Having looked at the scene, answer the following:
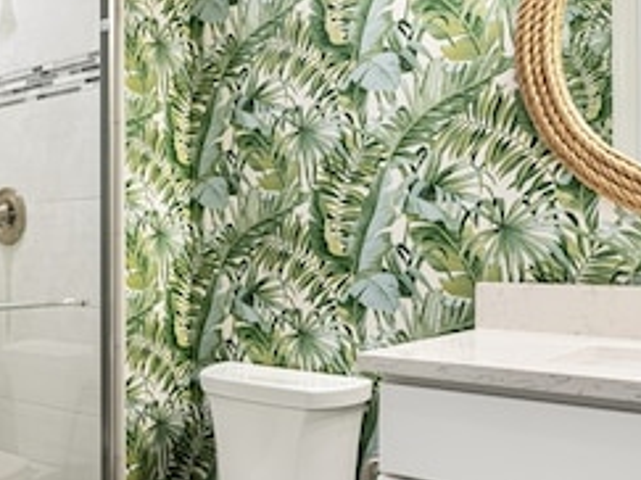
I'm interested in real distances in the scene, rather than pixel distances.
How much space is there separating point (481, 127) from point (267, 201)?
57cm

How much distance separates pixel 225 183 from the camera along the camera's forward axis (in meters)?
2.14

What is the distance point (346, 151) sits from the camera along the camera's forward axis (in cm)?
193

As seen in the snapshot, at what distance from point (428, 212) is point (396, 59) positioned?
0.35m

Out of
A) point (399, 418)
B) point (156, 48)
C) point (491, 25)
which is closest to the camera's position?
point (399, 418)

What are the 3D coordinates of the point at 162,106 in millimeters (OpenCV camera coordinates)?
(-431, -354, 2104)

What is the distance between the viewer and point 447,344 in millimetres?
1438

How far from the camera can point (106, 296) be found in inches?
77.6

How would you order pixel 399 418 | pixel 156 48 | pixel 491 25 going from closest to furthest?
pixel 399 418
pixel 491 25
pixel 156 48

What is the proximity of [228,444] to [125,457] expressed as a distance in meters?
0.33

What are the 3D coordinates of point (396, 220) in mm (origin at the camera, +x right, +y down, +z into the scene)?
(160, -41, 1859)

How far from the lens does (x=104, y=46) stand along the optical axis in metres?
1.97

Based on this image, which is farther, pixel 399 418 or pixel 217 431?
pixel 217 431

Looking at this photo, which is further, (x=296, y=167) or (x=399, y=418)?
(x=296, y=167)

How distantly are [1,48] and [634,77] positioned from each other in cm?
133

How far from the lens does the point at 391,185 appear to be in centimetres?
187

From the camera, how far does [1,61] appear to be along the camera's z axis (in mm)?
1768

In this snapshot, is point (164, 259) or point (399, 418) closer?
point (399, 418)

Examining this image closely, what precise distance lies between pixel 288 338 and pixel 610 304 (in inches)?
29.3

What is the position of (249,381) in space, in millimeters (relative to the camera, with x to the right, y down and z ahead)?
(-169, 324, 1797)

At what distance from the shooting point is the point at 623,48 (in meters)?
1.65

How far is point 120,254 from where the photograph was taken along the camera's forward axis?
6.46 feet

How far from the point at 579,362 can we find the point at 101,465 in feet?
3.92
